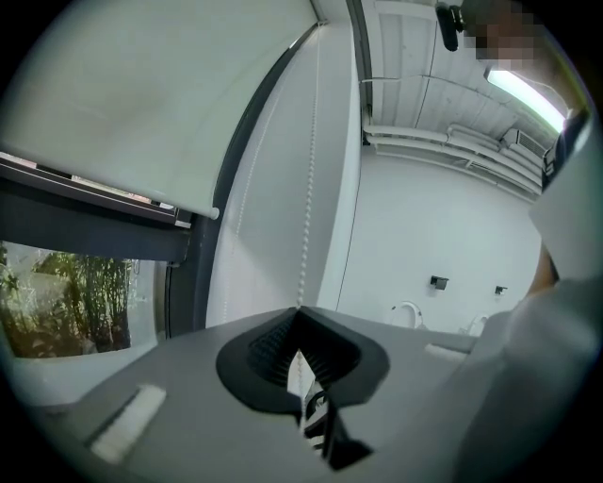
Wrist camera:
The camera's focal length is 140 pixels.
- nearer of pixel (x=291, y=226) and pixel (x=378, y=229): pixel (x=291, y=226)
- nearest pick (pixel (x=249, y=223), pixel (x=379, y=168)): pixel (x=249, y=223)
- camera range to pixel (x=427, y=273): 1.166 m
